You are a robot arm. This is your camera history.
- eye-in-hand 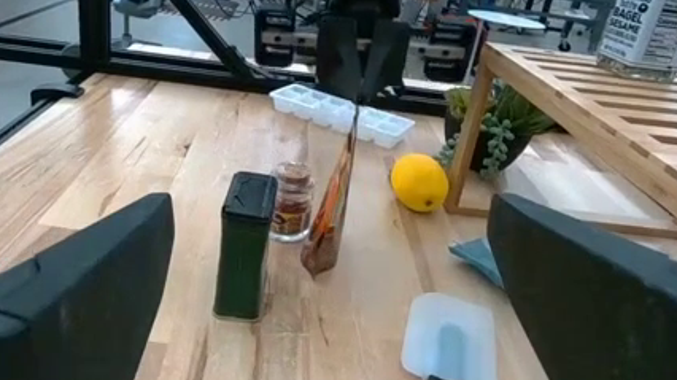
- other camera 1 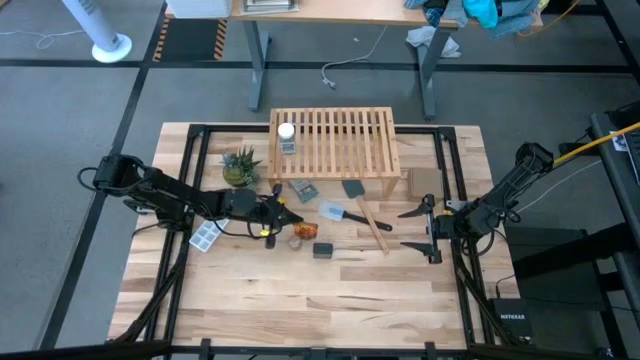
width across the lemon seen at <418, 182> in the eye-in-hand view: 0.053 m
